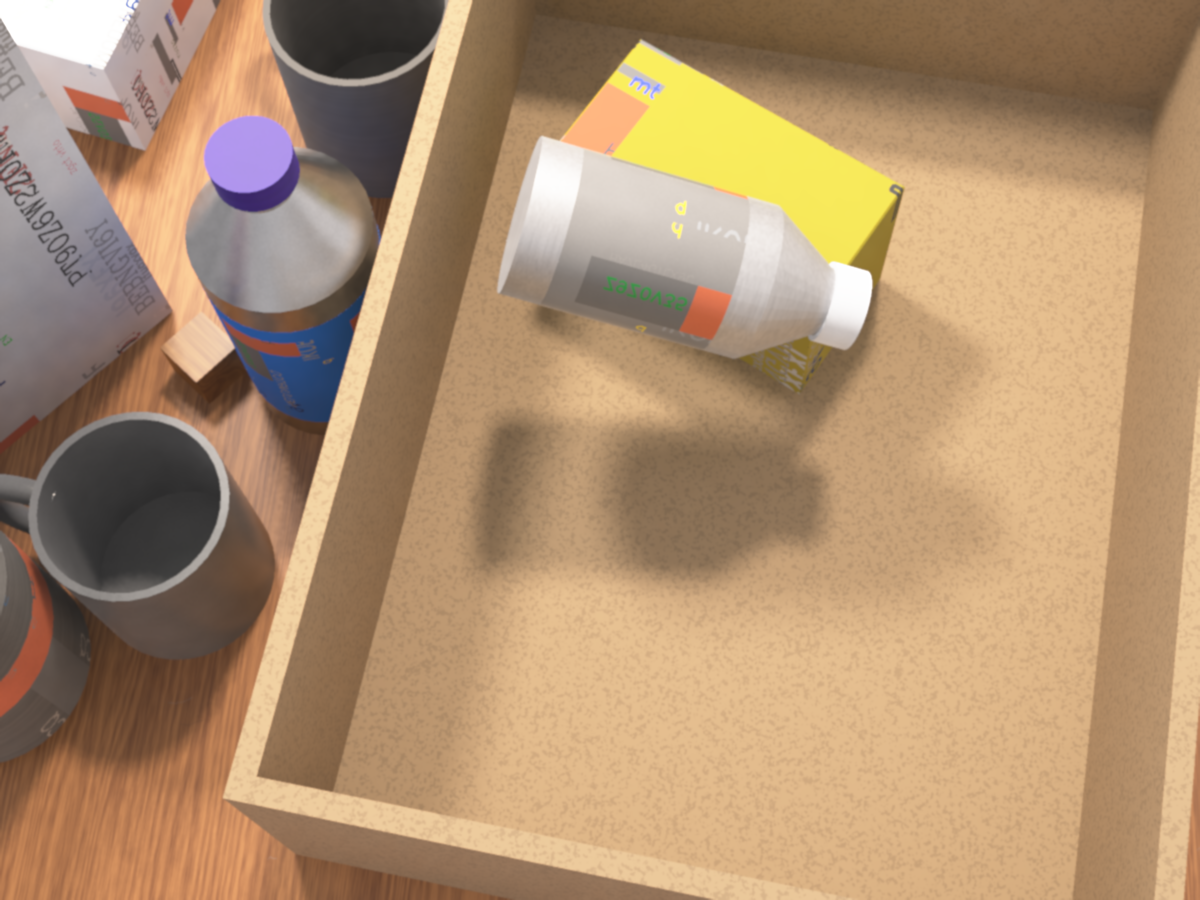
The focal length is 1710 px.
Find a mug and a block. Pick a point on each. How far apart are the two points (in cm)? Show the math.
Mug: at (145, 531), depth: about 70.3 cm
Block: at (204, 357), depth: about 71.0 cm
Offset in the image plane: about 7.5 cm
Depth offset = 71.0 - 70.3 = 0.7 cm
Distance = sqrt(offset in the image plane^2 + depth offset^2) = sqrt(7.5^2 + 0.7^2) = 7.5 cm
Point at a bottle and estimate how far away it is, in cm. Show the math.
Position in the image: (672, 258)
Edge pixels: (514, 213), (865, 313)
Apparent size = sqrt((865 - 514)^2 + (313 - 213)^2) = 365 px
Real size: about 13.1 cm
Depth = focal length * real size / apparent size = 1710 * 13.1 / 365 = 61.4 cm
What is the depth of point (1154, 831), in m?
0.540
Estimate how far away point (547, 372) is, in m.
0.725
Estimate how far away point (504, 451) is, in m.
0.712
